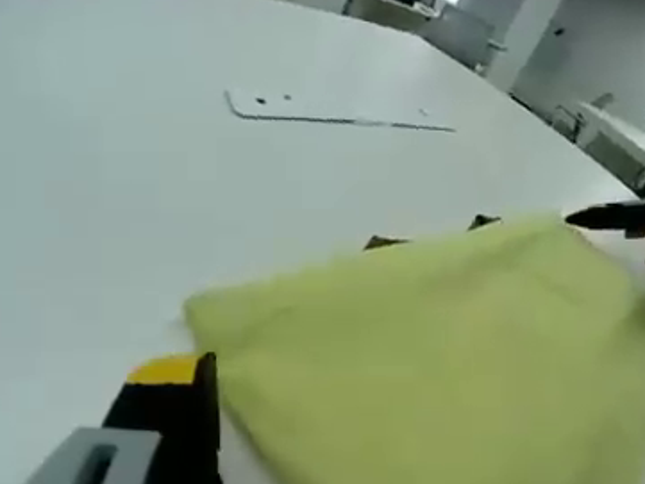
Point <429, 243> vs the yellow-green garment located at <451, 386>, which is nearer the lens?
The yellow-green garment located at <451, 386>.
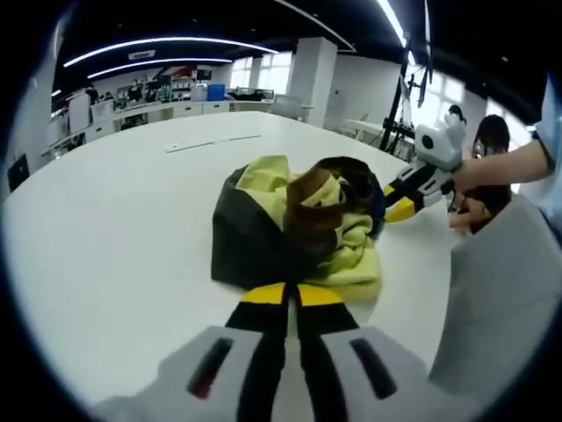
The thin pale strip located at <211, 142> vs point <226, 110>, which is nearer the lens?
The thin pale strip located at <211, 142>.
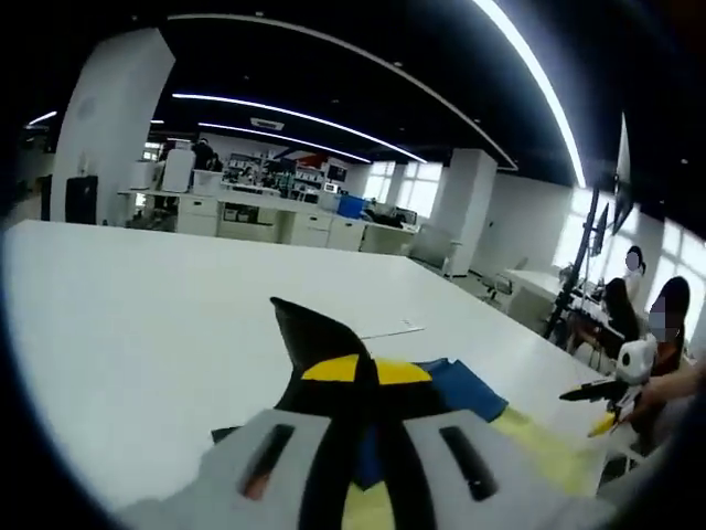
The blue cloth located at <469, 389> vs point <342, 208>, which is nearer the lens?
The blue cloth located at <469, 389>.
